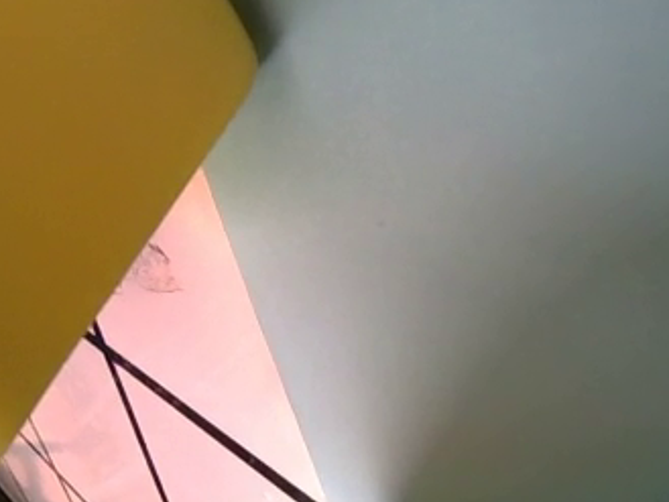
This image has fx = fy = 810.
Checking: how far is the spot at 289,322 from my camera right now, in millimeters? approximately 91 mm
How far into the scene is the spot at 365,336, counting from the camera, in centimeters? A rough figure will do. approximately 8 cm
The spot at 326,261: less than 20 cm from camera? yes
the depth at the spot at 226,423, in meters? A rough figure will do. approximately 0.12 m
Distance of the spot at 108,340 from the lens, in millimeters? approximately 149 mm
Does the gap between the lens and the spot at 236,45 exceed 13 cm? no
